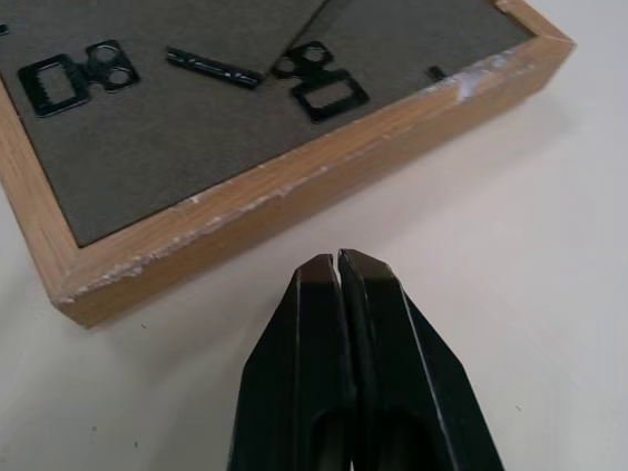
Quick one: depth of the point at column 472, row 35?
~138 mm

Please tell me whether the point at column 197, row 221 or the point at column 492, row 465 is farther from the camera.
the point at column 197, row 221

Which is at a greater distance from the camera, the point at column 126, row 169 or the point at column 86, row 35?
the point at column 86, row 35

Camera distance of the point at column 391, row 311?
~71 mm

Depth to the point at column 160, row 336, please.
~108 mm

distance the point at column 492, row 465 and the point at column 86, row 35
~140 mm

